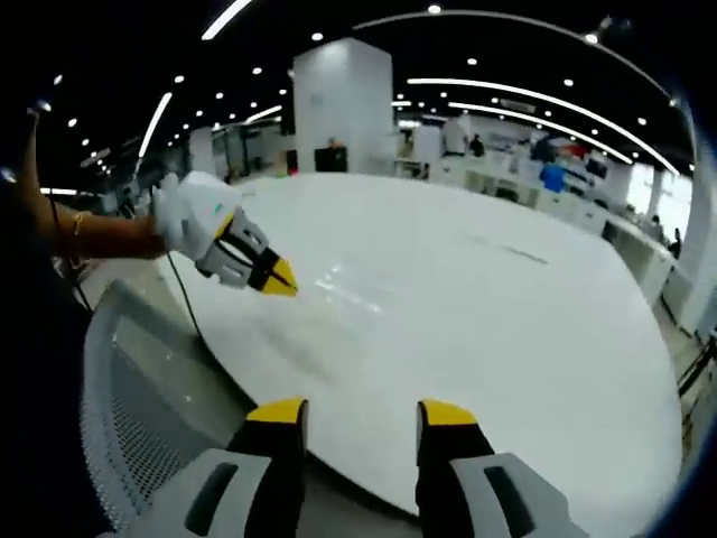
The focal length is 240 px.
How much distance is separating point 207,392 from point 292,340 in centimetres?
13.7

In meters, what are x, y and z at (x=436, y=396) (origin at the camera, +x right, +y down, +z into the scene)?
(0.084, 0.121, 0.231)

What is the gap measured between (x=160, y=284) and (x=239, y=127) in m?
5.289

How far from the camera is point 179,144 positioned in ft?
10.684

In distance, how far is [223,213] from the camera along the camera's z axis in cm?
17.1

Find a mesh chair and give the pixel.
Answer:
(146,415)

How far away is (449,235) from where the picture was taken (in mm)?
572

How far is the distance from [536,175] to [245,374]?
111.19 inches

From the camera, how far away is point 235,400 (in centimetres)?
22.6

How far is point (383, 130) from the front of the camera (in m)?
2.616

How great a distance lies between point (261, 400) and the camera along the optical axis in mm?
228

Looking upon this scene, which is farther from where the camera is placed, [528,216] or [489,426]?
[528,216]

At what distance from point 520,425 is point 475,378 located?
0.276ft

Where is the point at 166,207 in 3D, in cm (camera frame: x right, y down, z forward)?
(-15.0, -6.1, 13.1)

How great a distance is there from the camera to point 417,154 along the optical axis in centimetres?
223.2

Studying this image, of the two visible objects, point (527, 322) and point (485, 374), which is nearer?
point (485, 374)

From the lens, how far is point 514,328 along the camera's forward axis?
0.988 feet

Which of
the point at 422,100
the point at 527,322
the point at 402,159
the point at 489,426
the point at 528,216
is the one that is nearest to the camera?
the point at 489,426
